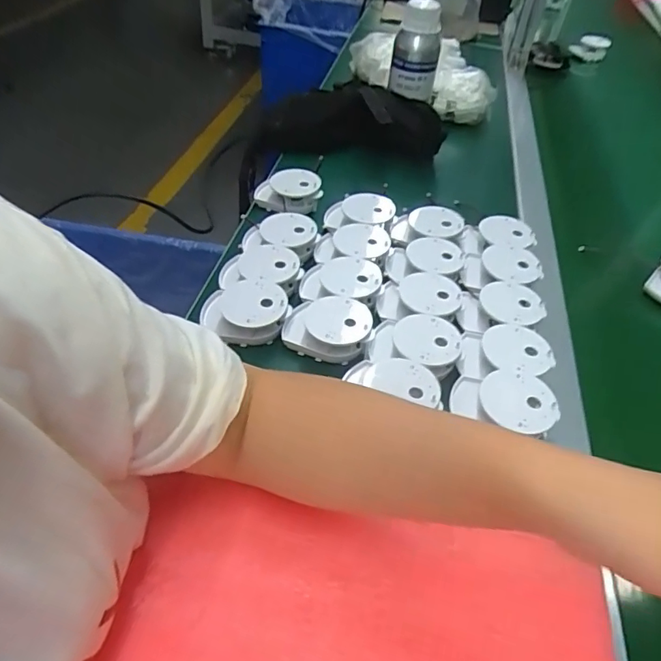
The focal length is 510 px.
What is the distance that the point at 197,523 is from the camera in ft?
1.148

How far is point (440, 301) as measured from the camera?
1.650 feet

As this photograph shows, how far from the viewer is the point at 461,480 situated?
24.9cm

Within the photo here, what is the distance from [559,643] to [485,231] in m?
0.427

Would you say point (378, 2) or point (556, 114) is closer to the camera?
point (556, 114)

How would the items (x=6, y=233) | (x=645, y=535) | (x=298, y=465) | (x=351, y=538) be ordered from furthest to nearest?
(x=351, y=538) → (x=298, y=465) → (x=6, y=233) → (x=645, y=535)

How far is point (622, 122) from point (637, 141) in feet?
0.217

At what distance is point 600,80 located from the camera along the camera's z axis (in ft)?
4.009

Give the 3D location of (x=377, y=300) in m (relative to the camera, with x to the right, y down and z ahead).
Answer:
(0.048, -0.030, 0.520)

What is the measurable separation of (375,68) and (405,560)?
0.827 m

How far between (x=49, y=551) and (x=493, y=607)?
0.858ft

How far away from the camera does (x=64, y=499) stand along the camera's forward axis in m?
0.234

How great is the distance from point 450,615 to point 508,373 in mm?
204

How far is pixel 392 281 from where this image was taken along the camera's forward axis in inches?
21.51

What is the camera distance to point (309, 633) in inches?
12.29

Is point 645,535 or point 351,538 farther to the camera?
point 351,538

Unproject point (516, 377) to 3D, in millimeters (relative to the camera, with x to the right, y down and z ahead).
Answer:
(161, 41, 441)

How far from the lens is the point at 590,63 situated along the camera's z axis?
3.908 ft

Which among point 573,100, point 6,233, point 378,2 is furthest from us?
point 378,2

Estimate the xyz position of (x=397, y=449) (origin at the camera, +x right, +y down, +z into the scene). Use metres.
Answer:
(0.037, 0.066, 0.282)

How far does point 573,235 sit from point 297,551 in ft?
4.042

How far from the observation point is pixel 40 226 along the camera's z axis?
243 millimetres

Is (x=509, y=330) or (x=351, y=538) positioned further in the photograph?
(x=509, y=330)
